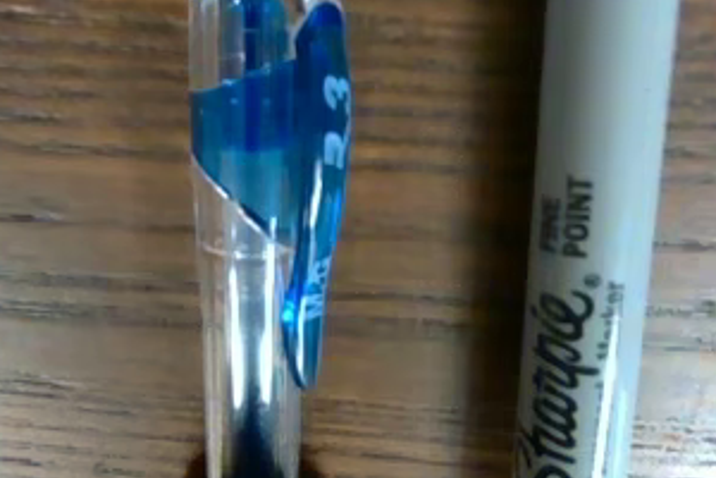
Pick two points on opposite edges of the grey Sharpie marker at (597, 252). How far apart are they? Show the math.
Real size ≈ 1.1 cm
Opposite edges: (531, 245), (652, 258)
Apparent size = sqrt((652 - 531)^2 + (258 - 245)^2) = 122 px
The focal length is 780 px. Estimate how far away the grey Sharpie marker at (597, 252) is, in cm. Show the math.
Depth = focal length * real size / apparent size = 780 * 1.1 / 122 = 7.0 cm
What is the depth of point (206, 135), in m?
0.08
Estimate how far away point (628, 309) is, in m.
0.07
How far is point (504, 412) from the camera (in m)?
0.09
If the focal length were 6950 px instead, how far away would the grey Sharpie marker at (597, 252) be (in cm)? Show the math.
Depth = focal length * real size / apparent size = 6950 * 1.1 / 122 = 62.7 cm
